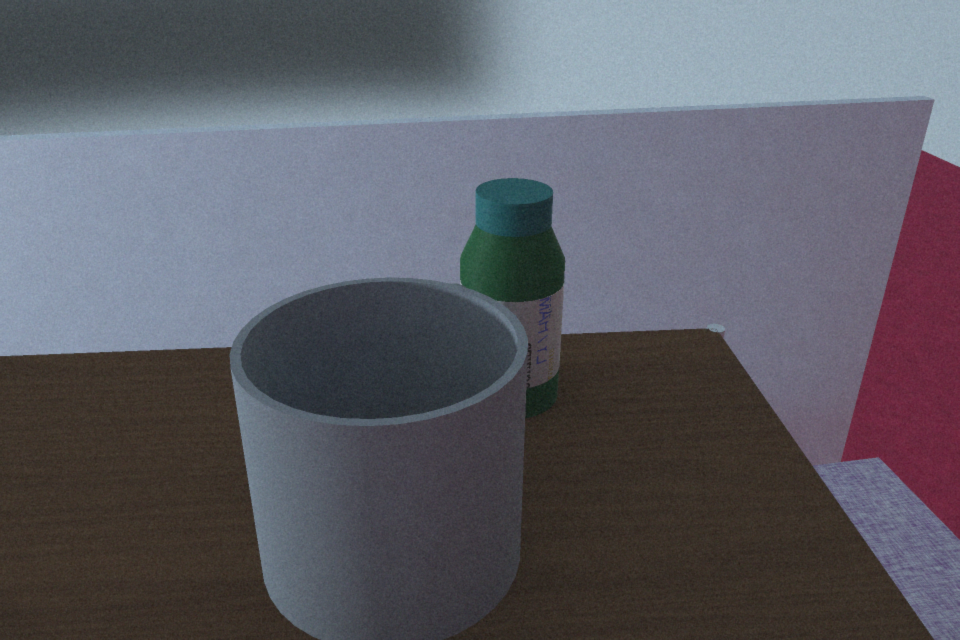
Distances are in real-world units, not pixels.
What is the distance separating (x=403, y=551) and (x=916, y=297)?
155.28 inches

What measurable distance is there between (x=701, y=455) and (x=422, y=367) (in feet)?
0.39

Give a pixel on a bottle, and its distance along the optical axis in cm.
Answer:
(521, 273), 32.0 cm

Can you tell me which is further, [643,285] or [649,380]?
[643,285]

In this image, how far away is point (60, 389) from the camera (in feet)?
1.21

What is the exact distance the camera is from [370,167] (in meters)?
0.99

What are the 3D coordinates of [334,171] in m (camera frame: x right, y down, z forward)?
(-0.170, -0.173, 0.983)

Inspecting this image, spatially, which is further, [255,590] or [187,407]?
[187,407]

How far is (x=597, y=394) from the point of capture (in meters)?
0.37

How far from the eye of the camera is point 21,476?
316 millimetres

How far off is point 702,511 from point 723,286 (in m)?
0.90

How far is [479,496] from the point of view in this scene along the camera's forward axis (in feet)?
0.77

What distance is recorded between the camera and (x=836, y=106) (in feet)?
3.49

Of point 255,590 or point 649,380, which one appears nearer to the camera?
point 255,590

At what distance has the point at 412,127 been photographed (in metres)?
0.97

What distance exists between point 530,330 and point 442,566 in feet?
0.39

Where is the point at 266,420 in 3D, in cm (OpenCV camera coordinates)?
(-5.6, 2.6, 21.9)

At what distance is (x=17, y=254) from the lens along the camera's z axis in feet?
3.15
